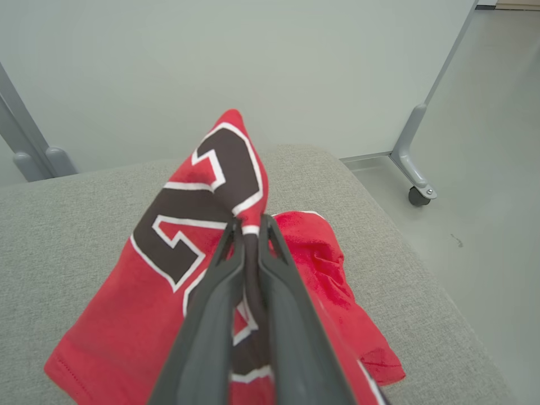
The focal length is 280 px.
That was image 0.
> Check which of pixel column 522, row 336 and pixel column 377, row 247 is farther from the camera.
Pixel column 522, row 336.
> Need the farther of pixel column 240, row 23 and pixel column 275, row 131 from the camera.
Pixel column 275, row 131.
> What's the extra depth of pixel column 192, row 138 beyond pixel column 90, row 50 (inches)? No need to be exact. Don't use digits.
Eight inches.
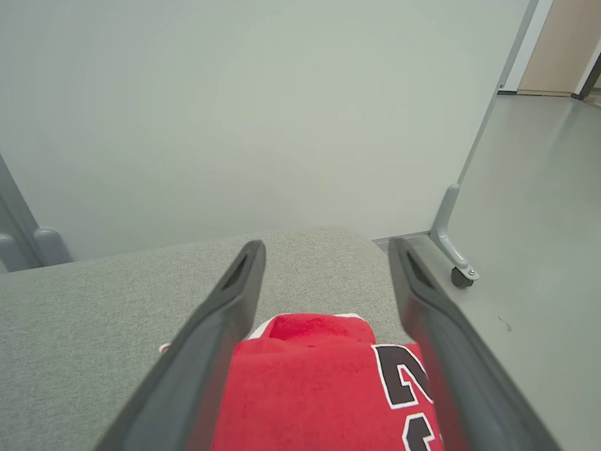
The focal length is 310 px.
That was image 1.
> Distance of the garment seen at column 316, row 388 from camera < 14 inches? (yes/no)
Yes.
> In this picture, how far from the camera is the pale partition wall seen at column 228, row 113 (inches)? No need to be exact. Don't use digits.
Twenty-two inches.
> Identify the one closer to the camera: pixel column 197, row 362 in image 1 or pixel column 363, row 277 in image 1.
Pixel column 197, row 362 in image 1.
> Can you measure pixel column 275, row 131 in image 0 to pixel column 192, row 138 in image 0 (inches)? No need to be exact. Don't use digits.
Nine inches.
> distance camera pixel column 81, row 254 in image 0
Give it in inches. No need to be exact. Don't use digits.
Ten inches.
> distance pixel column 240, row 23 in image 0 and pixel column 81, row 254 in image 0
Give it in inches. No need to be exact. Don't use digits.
Twenty inches.
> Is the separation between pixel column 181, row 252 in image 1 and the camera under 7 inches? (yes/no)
No.
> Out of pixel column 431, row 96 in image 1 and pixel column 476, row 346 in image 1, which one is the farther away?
Pixel column 431, row 96 in image 1.
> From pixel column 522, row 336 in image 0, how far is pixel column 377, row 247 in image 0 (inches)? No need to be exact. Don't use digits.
Twenty-four inches.
